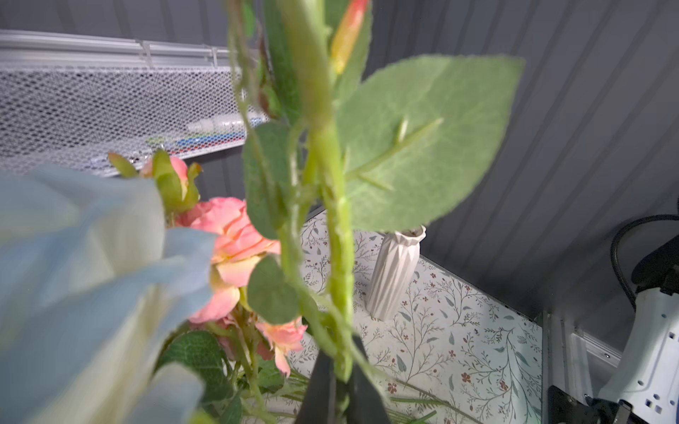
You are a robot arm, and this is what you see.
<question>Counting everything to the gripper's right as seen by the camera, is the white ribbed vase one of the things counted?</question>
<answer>yes</answer>
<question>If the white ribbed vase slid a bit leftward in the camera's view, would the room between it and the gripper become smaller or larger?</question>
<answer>smaller</answer>
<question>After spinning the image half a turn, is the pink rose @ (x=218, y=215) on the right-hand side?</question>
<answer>yes</answer>
